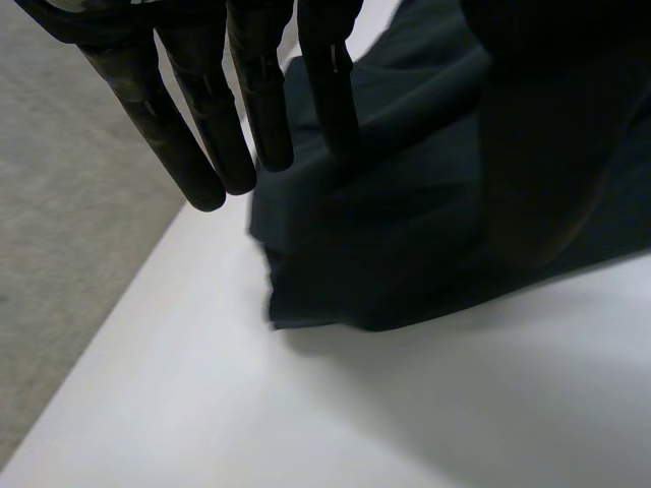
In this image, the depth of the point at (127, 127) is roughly 501 mm.
